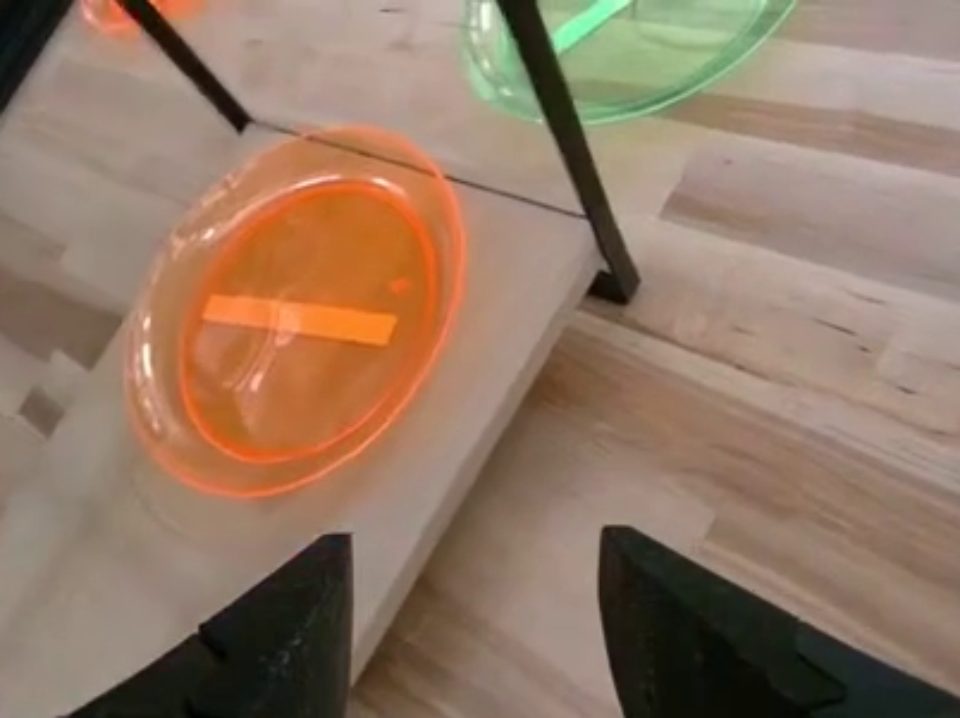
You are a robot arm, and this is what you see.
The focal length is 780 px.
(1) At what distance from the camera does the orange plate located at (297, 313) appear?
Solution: 12 inches
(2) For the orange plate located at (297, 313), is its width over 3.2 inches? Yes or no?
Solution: Yes
